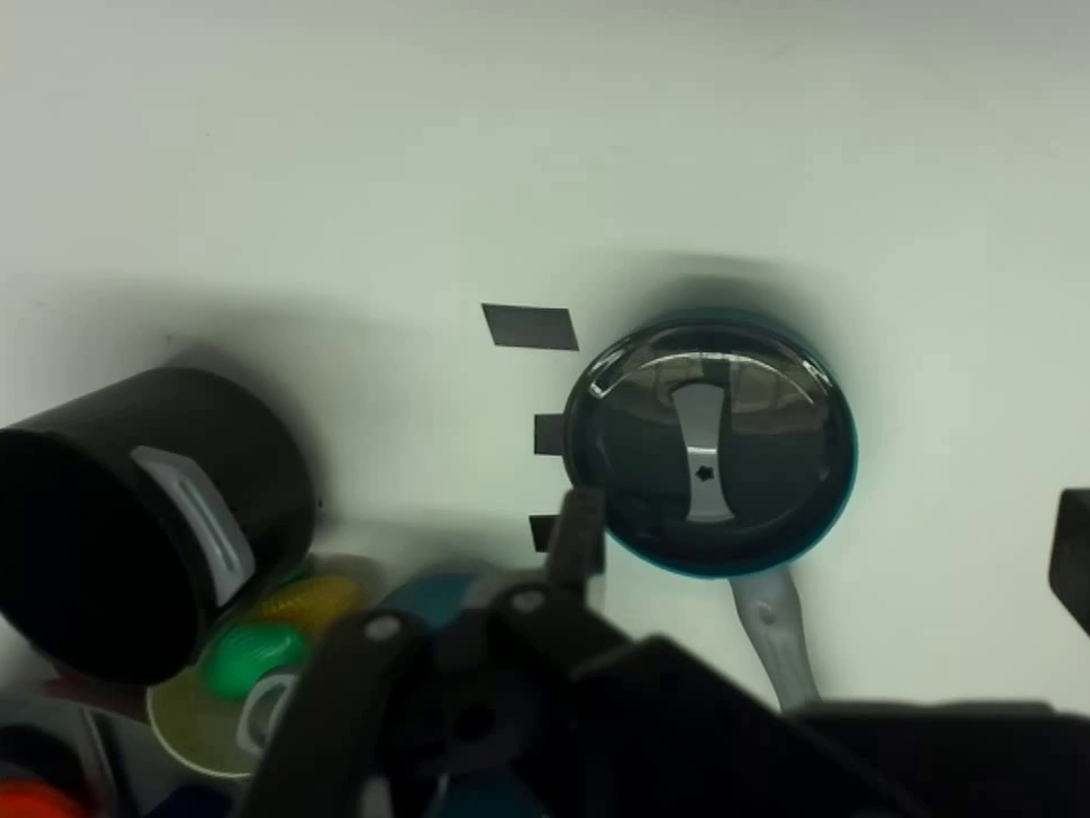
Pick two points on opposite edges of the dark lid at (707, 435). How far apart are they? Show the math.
Real size ≈ 11.4 cm
Edges: (634, 331), (794, 558)
Size in the image = √((794 − 634)² + (558 − 331)²) = 278 px
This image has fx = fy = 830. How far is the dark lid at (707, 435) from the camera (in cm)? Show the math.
Depth = focal length × real size / size in the image = 830 × 11.4 / 278 = 34.0 cm
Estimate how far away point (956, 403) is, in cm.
33.7
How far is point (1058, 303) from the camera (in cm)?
31.7
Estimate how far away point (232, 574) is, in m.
0.302
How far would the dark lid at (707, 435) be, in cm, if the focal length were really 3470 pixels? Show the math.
Depth = focal length × real size / size in the image = 3470 × 11.4 / 278 = 142.3 cm
